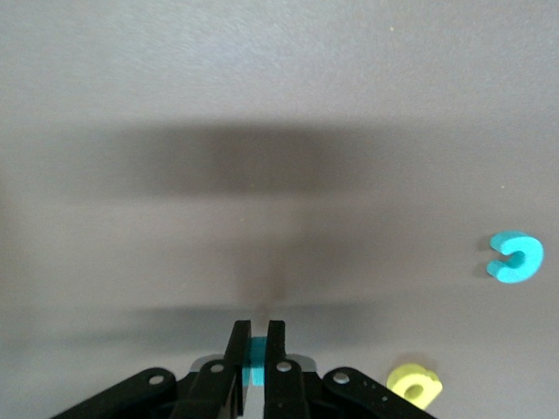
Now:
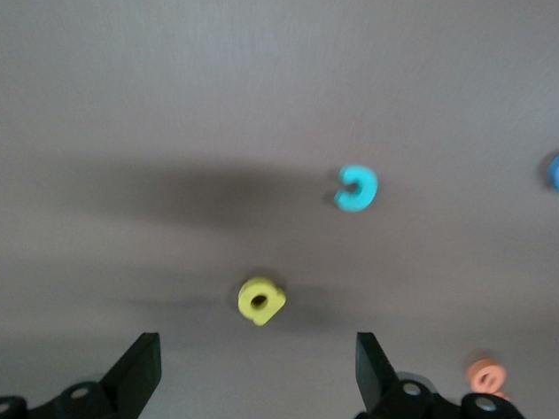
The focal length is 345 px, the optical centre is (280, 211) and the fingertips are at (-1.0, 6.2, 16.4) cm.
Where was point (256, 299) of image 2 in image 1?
[410, 389]
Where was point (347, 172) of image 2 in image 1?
[506, 243]
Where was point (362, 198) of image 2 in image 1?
[525, 269]
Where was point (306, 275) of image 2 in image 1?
[459, 354]
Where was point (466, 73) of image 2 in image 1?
out of view
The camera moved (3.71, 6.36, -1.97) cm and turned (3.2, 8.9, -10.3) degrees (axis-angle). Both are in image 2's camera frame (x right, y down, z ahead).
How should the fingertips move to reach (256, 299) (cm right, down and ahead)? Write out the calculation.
Same point in image 1: (410, 389)
Lens distortion: small
With the camera's turn undone = (410, 389) rotated by (-3.2, -8.9, 10.3) degrees = (320, 422)
Shift in y = 422 - 299 = 123 px
Pixels from centre = 422 - 211 = 211 px
Depth = (focal length × move down - pixels from centre × move ahead) / shift = (345 × 6.36 - 211 × (-1.97)) / 123 = (2194.2 - (-415.67)) / 123 = 2609.87 / 123 = 21.2 cm
Right of the camera = (x - centre x) × depth / focal length = (256 - 280) × 21.2 / 345 = -1.5 cm
Down from the camera = (y - centre y) × depth / focal length = (299 - 211) × 21.2 / 345 = 5.4 cm
Offset = (right, down, depth) - fingertips = (-1.5, 5.4, 21.2) - (-1.0, 6.2, 16.4) = (-0.5, -0.8, 4.8) cm
Is that point where the fingertips would close? no
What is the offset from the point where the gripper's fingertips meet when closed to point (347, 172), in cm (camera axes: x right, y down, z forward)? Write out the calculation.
Same point in image 1: (506, 243)
Lens distortion: small
With the camera's turn undone = (506, 243) rotated by (-3.2, -8.9, 10.3) degrees = (428, 292)
Shift in y = 292 - 172 = 120 px
Pixels from centre = 292 - 211 = 81 px
Depth = (focal length × move down - pixels from centre × move ahead) / shift = (345 × 6.36 - 81 × (-1.97)) / 120 = (2194.2 - (-159.57)) / 120 = 2353.77 / 120 = 19.6 cm
Right of the camera = (x - centre x) × depth / focal length = (347 - 280) × 19.6 / 345 = 3.8 cm
Down from the camera = (y - centre y) × depth / focal length = (172 - 211) × 19.6 / 345 = -2.2 cm
Offset = (right, down, depth) - fingertips = (3.8, -2.2, 19.6) - (-1.0, 6.2, 16.4) = (4.8, -8.4, 3.2) cm
Is that point where the fingertips would close? no
